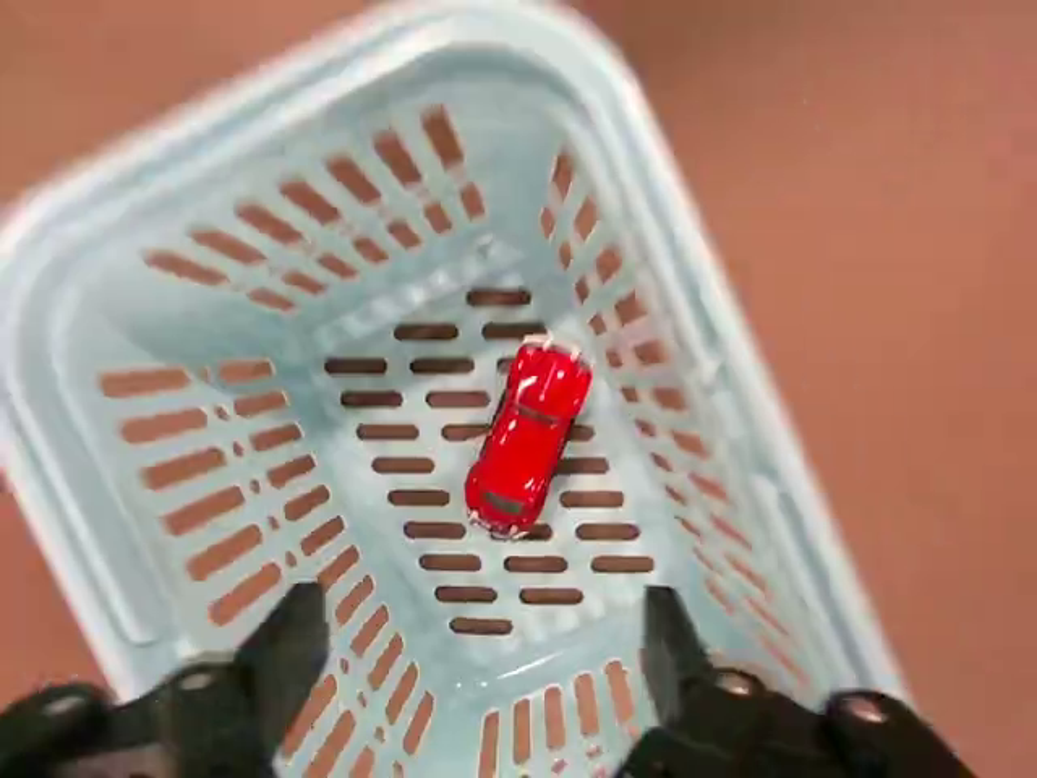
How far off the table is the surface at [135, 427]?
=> It's 142 millimetres up.
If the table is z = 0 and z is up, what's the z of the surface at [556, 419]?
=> Its height is 42 millimetres.
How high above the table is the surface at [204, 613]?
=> Its height is 152 millimetres.
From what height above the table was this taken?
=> The camera is at 377 millimetres.
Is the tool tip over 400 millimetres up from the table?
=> no
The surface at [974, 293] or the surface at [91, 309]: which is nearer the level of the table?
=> The surface at [974, 293] is lower.
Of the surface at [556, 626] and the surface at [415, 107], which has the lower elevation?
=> It's the surface at [556, 626].
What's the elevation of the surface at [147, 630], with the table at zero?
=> Its height is 177 millimetres.
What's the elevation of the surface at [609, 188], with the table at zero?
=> It's 176 millimetres up.
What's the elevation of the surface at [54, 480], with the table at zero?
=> It's 183 millimetres up.
